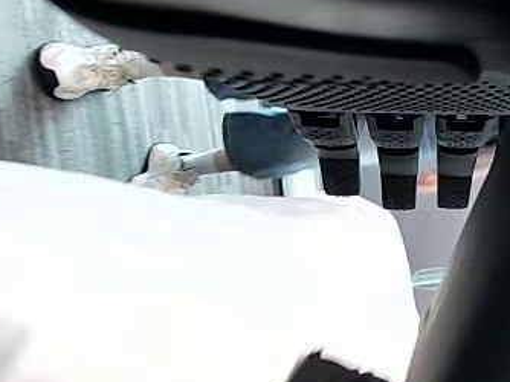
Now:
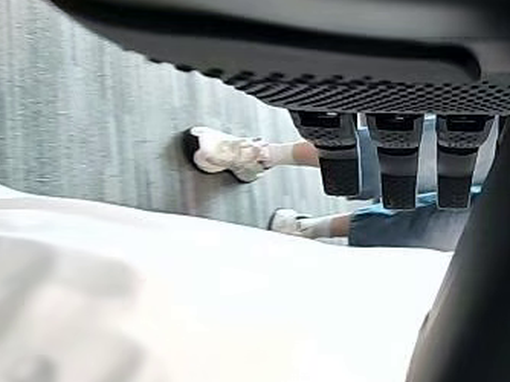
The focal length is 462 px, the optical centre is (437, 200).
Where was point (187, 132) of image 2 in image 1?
[41, 50]
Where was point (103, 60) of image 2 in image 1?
out of view
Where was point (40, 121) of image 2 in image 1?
out of view
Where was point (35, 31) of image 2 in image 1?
out of view
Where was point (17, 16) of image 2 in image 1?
out of view
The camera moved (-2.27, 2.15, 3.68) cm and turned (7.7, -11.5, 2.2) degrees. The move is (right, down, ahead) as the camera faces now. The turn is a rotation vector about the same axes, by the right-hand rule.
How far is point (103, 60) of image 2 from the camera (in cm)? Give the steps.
Same point in image 1: out of view, so can't triangulate
Depth ≈ 83.9 cm
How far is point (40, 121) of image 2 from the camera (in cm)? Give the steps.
Same point in image 1: out of view, so can't triangulate
Depth ≈ 71.1 cm
